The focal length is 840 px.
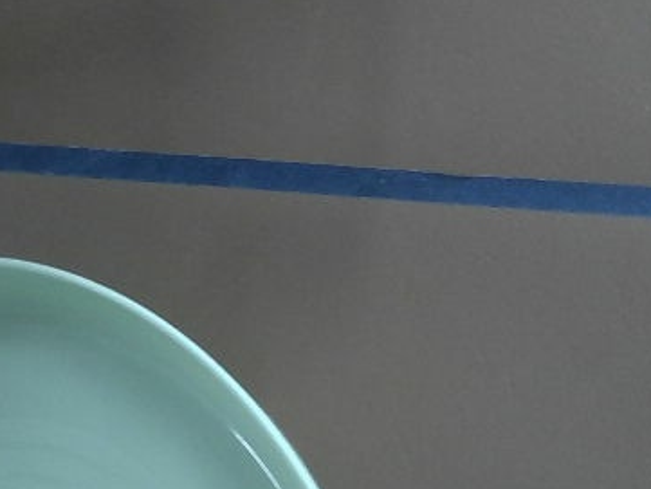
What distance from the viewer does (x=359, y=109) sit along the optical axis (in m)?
0.28

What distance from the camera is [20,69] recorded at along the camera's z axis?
289 mm

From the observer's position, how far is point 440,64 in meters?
0.28

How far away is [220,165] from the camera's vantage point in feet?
0.92

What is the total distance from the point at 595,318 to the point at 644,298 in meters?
0.02

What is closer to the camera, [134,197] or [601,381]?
[601,381]

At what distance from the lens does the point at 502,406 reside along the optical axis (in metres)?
0.26

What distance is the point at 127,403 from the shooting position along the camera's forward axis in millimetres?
192

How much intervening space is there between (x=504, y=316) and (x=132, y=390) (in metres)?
0.12

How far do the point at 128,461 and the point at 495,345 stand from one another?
5.01 inches

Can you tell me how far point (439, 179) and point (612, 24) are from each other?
0.239 ft

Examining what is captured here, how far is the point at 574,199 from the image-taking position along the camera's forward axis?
267 millimetres

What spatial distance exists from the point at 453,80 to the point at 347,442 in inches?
4.79

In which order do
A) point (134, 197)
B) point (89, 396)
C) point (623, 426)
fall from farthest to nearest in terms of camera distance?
point (134, 197)
point (623, 426)
point (89, 396)

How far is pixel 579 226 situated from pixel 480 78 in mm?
57

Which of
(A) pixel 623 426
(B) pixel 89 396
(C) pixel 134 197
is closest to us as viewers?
(B) pixel 89 396

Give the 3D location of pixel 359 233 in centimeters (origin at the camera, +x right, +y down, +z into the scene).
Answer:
(1.1, -0.3, 27.3)

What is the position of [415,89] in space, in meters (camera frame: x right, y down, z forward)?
(0.029, -0.050, 0.275)

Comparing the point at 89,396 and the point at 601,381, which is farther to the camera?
the point at 601,381

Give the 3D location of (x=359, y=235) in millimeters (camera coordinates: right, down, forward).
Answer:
(11, -3, 273)

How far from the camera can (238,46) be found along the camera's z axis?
28.2 centimetres

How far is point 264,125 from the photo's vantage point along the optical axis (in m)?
0.28

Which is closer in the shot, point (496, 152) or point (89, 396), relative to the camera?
point (89, 396)
